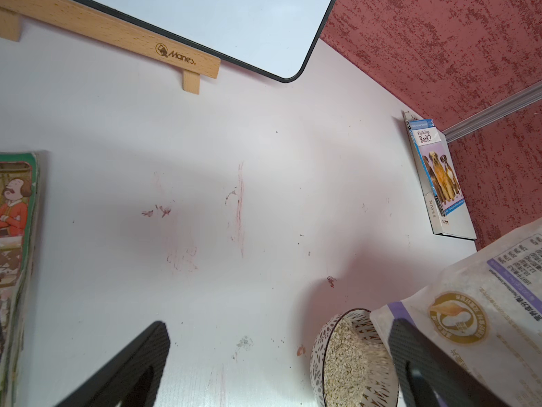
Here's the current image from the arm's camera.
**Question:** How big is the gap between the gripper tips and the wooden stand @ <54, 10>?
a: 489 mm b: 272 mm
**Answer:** b

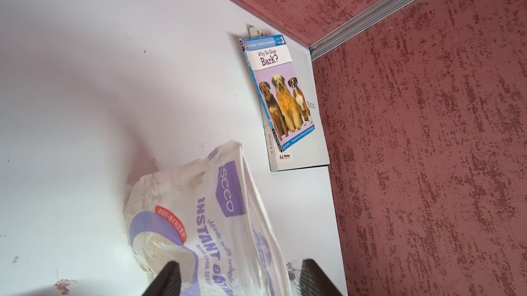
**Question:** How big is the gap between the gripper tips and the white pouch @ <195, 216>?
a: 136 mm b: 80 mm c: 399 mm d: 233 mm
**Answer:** b

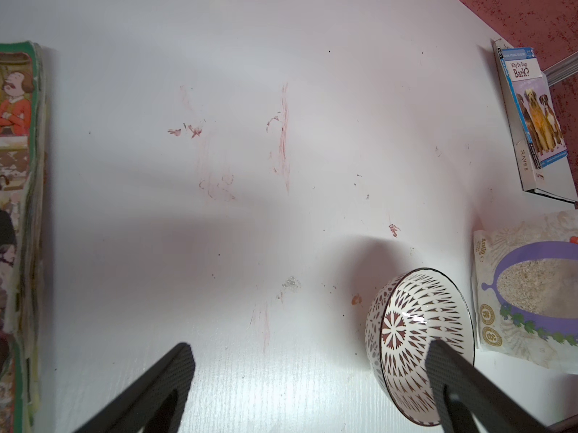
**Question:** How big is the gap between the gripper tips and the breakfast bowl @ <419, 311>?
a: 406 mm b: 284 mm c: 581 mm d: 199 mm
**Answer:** d

